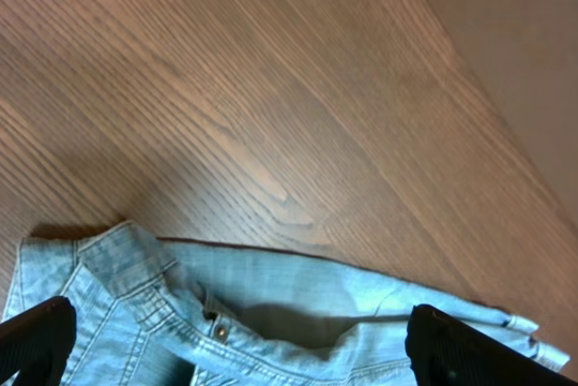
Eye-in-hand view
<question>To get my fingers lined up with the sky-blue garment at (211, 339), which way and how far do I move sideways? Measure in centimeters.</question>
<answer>From here, 2.6 cm left.</answer>
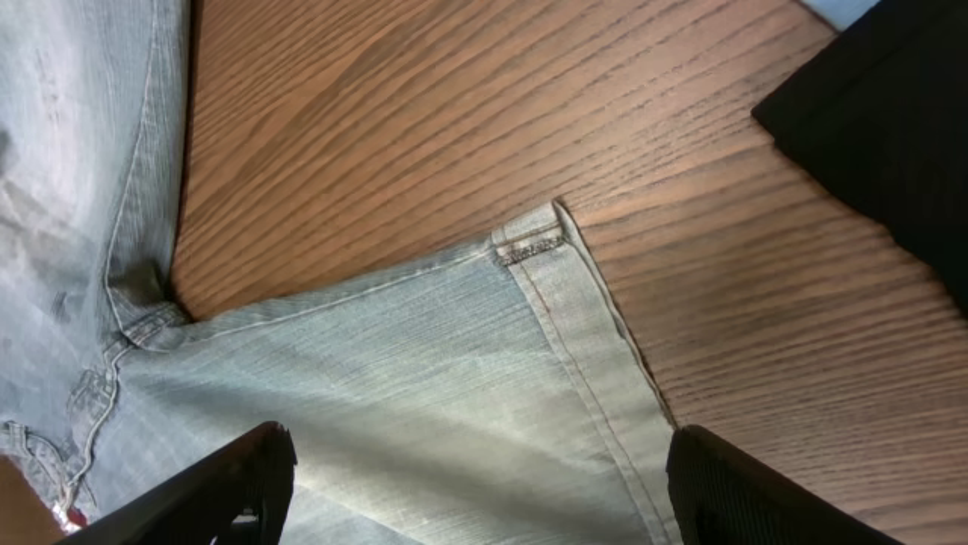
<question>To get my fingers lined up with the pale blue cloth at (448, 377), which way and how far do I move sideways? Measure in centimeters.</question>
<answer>From here, 1.8 cm left.</answer>
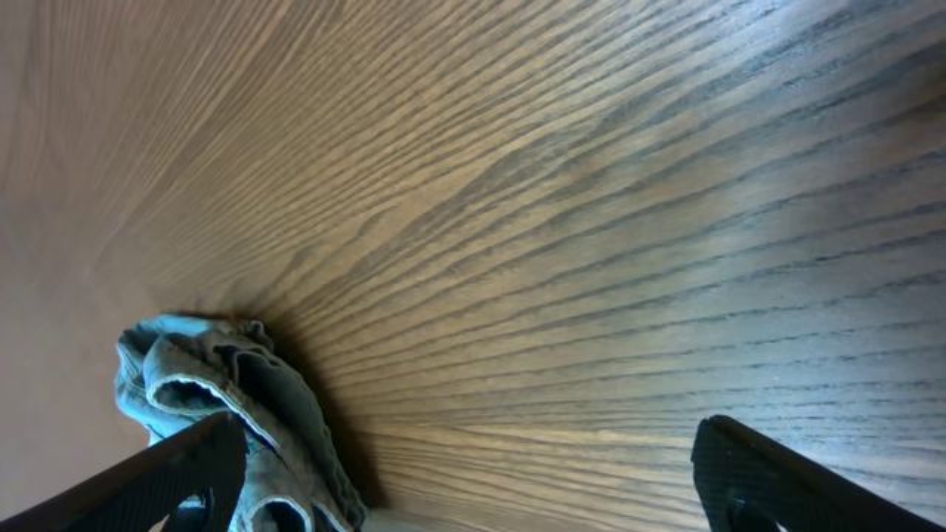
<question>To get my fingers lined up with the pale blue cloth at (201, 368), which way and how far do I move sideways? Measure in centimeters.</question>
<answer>From here, 16.9 cm left.</answer>
